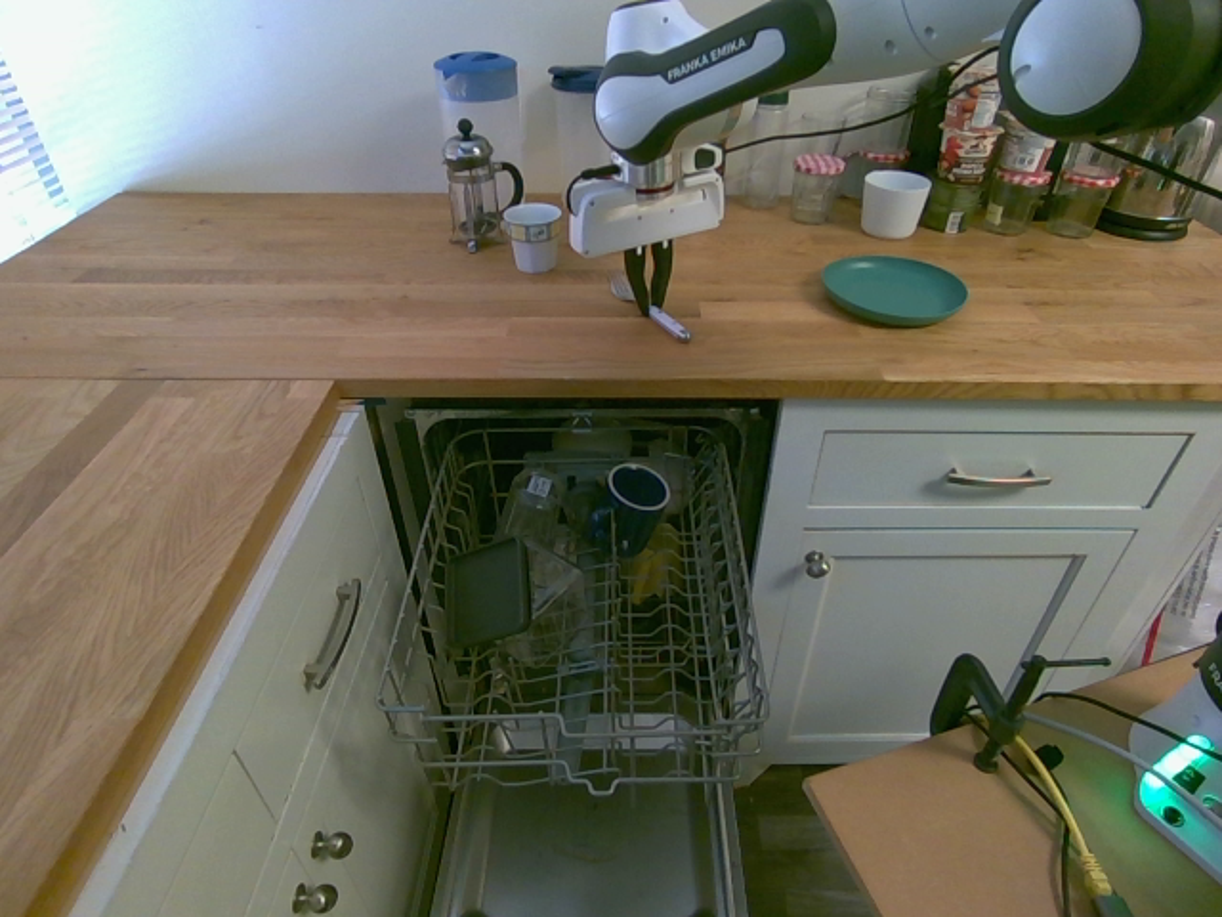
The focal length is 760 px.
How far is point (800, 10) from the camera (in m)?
0.574
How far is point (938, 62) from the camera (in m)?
0.585
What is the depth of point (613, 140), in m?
0.727
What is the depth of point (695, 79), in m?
0.649
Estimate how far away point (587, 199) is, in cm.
85.5
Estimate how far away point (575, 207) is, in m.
0.868
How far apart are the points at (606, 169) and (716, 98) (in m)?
0.237
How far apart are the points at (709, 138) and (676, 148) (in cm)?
4.7
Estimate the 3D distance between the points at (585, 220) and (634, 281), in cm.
11.4
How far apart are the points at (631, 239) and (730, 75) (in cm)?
29.3
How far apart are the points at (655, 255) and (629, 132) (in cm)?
25.4
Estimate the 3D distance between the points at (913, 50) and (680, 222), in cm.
38.1
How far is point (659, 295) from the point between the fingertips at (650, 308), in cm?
2.3
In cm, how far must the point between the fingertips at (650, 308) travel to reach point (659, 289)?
3.0
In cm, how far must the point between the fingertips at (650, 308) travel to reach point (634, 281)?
5.5
